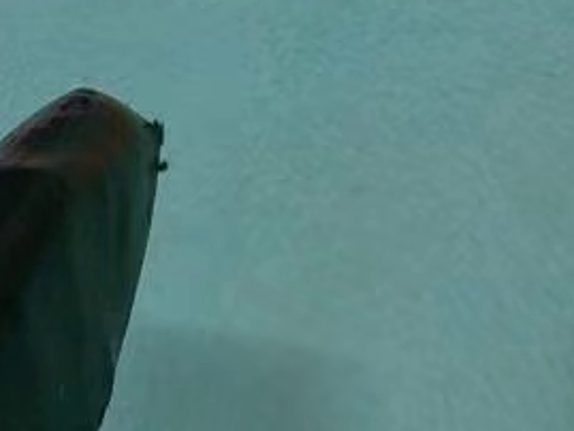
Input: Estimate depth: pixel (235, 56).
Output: 0.186 m
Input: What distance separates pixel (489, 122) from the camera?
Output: 0.167 m
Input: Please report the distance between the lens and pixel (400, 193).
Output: 0.162 m
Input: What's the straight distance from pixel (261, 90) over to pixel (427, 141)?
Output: 0.037 m
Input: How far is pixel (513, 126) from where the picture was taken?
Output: 0.165 m
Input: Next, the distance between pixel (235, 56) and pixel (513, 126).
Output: 0.061 m
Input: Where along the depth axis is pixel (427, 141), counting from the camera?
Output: 0.167 m
